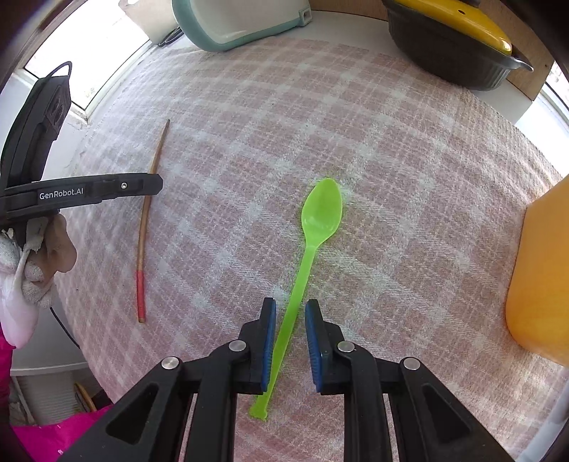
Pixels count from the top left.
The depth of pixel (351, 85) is 0.152 m.
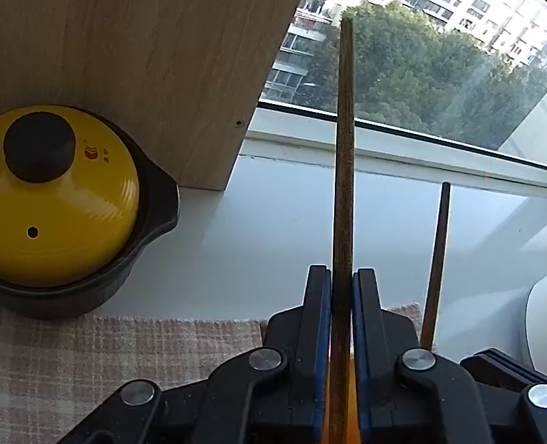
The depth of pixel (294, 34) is 0.420 m.
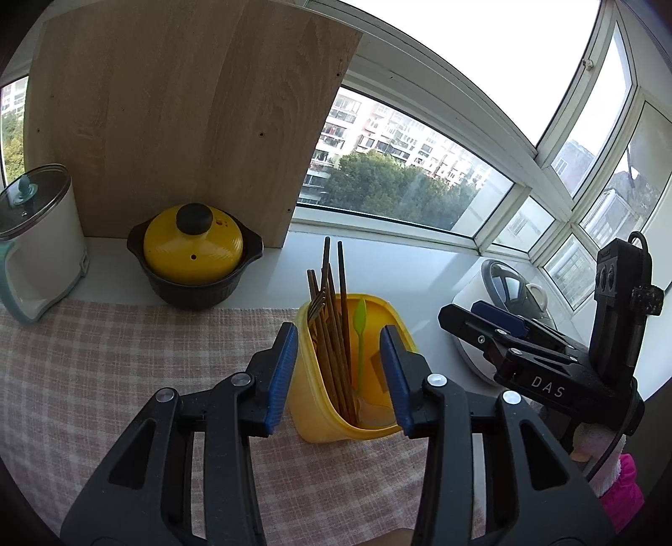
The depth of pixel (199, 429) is 0.063 m.
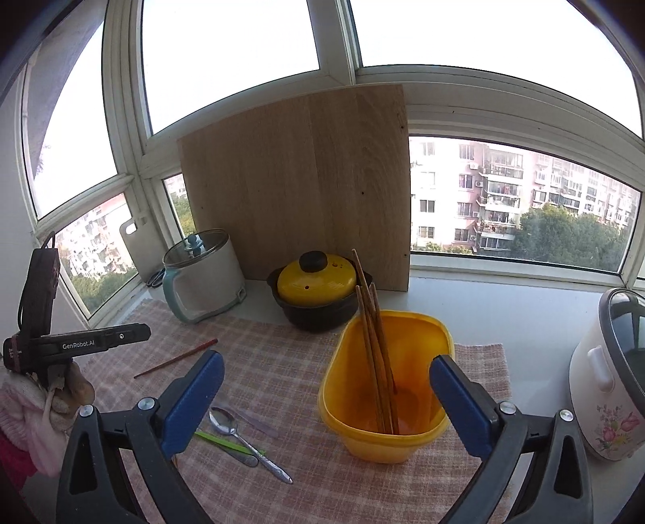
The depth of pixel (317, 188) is 0.456 m.
